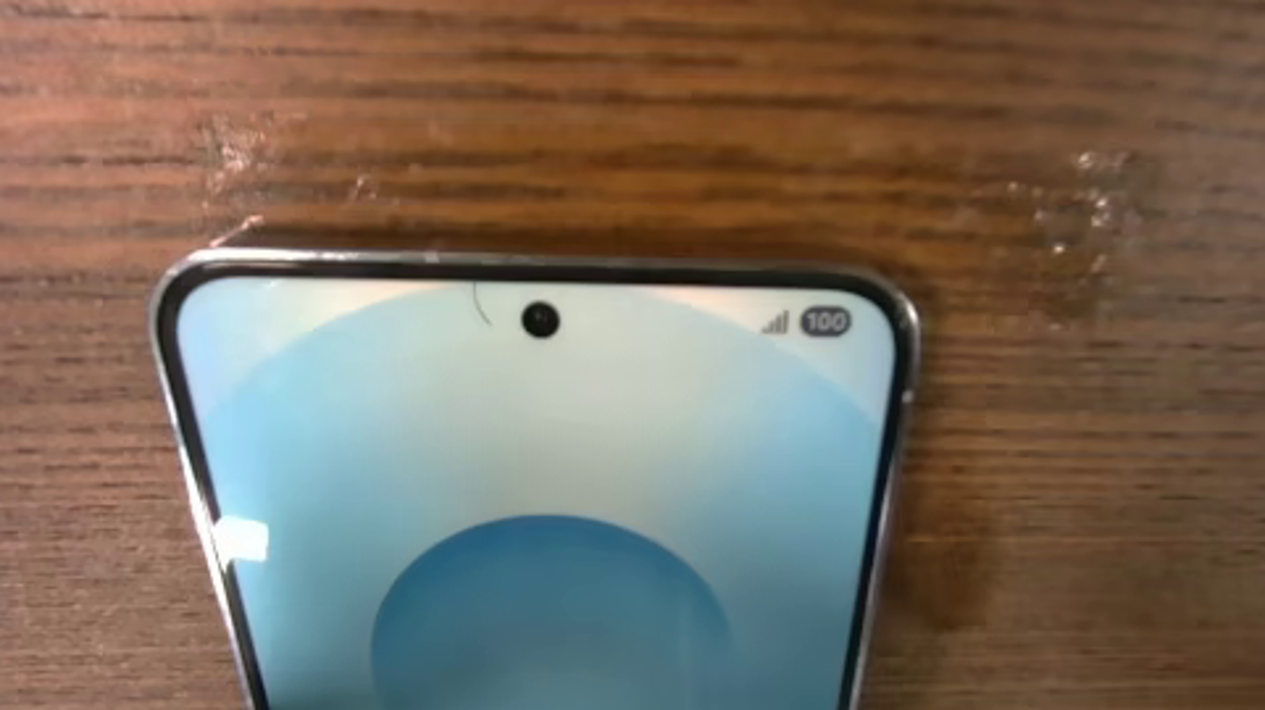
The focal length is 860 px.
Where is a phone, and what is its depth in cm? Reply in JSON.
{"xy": [543, 458], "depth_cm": 8.6}
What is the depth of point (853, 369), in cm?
8.3
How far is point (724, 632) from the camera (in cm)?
9.7
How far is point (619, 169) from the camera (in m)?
0.08
